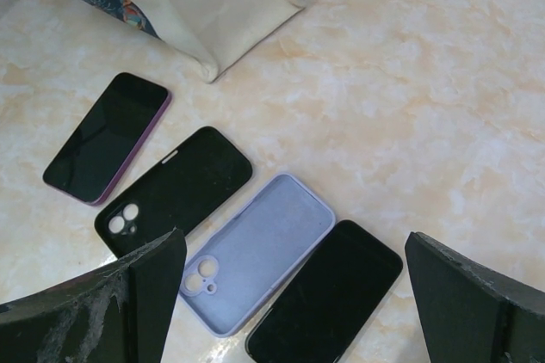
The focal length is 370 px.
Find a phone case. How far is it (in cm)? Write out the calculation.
Location: (256, 249)
Edge pixels: (195, 313), (312, 191)
Size in pixels = sqrt((312 - 195)^2 + (313 - 191)^2) = 169 px
True size: about 15.3 cm
Distance = focal length * true size / size in pixels = 370 * 15.3 / 169 = 33.5 cm
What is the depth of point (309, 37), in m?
0.426
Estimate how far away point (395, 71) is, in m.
0.405
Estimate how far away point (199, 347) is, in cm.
32.2
